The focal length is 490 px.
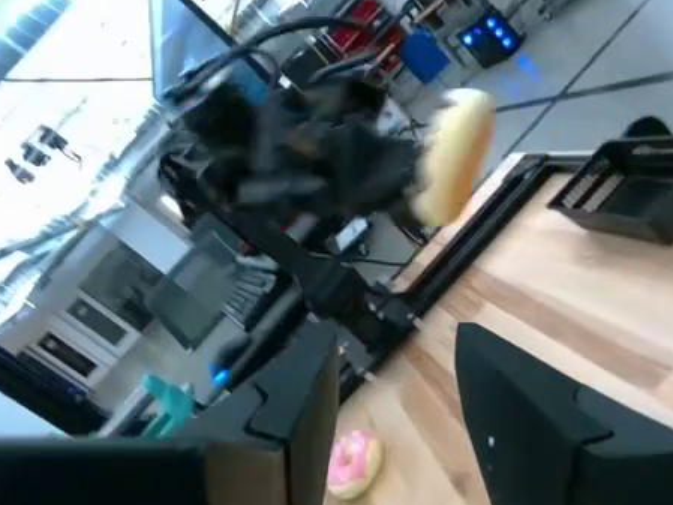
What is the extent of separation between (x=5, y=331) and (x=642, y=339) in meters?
5.28

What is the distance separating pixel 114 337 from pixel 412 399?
16.038 feet

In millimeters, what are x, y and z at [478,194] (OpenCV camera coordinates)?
(260, -107, 884)

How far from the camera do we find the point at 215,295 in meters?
1.95

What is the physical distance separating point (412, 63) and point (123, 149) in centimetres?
313.0

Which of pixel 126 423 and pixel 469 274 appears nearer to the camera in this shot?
pixel 126 423

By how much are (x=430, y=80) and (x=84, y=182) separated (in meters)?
3.73

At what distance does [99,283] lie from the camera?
4.75 meters

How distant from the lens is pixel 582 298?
19.96 inches

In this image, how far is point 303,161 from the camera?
33.5 centimetres

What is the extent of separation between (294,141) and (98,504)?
30.1 cm

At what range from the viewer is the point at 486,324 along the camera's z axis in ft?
1.99

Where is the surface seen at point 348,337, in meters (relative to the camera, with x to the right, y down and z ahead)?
(0.020, 0.140, 0.799)

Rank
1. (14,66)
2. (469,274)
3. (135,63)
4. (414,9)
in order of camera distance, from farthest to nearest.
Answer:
(414,9)
(135,63)
(14,66)
(469,274)

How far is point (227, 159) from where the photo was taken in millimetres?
393

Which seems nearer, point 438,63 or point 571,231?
point 571,231

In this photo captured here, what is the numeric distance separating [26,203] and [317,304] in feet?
14.83

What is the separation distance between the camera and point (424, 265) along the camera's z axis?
0.83 metres

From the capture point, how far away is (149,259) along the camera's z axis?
15.963 feet

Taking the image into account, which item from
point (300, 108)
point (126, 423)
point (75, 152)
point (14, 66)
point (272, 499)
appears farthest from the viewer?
point (75, 152)

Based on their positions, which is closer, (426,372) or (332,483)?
(332,483)

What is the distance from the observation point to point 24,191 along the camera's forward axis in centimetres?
428.6

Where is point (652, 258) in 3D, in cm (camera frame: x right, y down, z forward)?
(31.4, 0.6, 47.2)
